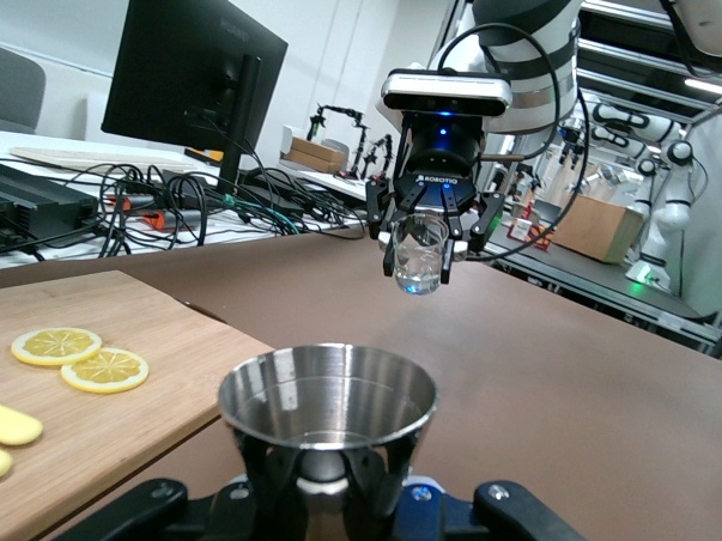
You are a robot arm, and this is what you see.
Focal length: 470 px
(1) distance from the spot at (x=277, y=400) to the spot at (x=650, y=356)?
[A] 1.129 meters
[B] 0.402 meters
[C] 0.674 meters
[D] 1.891 meters
Solution: [A] 1.129 meters
(2) Estimate depth: the spot at (x=277, y=400).
[A] 0.224 meters
[B] 0.112 meters
Solution: [B] 0.112 meters
(3) Which of these two is further from the camera: the spot at (x=121, y=154), the spot at (x=404, y=133)?
[A] the spot at (x=404, y=133)
[B] the spot at (x=121, y=154)
Solution: [B] the spot at (x=121, y=154)
(4) Along the viewing direction, how far away is the spot at (x=446, y=49)?
[A] 0.230 meters
[B] 0.452 meters
Solution: [B] 0.452 meters
(5) Who is nearer to the camera, the spot at (x=358, y=524) or the spot at (x=47, y=123)?
[A] the spot at (x=47, y=123)
[B] the spot at (x=358, y=524)
Solution: [B] the spot at (x=358, y=524)
